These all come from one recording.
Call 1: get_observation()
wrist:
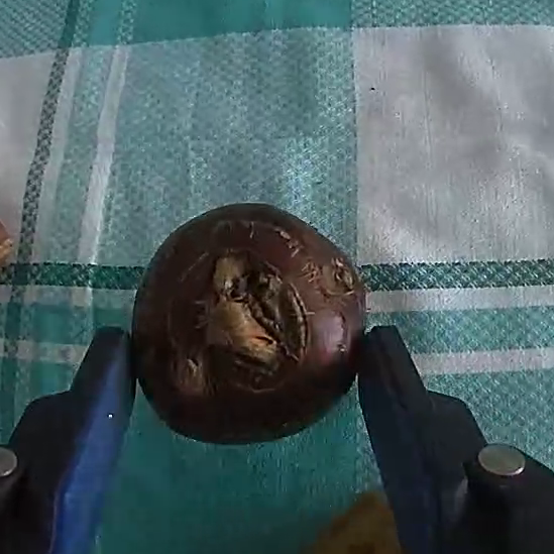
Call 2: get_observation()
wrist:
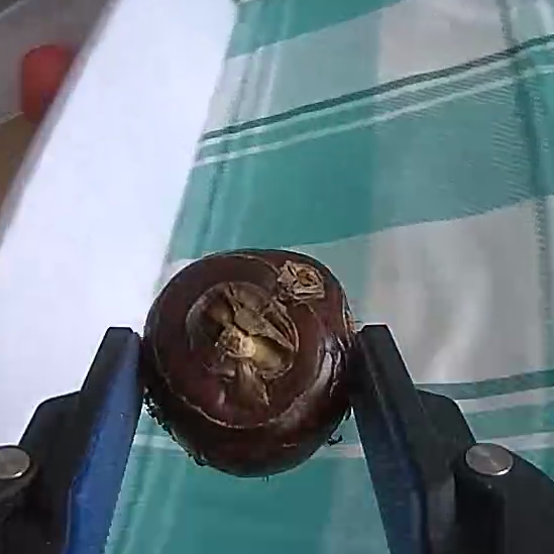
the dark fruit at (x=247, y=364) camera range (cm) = 10.4
